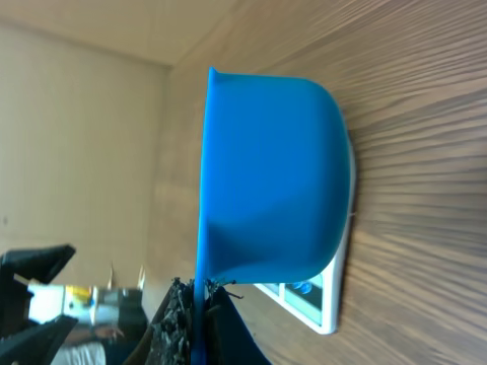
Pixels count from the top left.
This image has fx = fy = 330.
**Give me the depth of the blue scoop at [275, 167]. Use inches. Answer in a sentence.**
Seen from the camera, the blue scoop at [275, 167] lies at a depth of 4.0 inches.

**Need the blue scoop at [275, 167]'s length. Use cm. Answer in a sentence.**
The physical length of the blue scoop at [275, 167] comes to roughly 7.2 centimetres.

